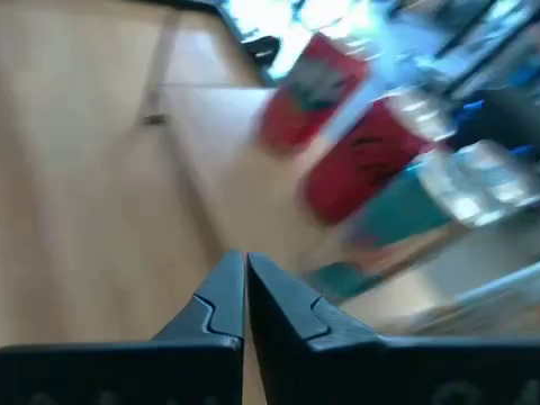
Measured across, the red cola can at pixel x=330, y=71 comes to 5.5 cm.
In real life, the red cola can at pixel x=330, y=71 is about 11.9 cm long.
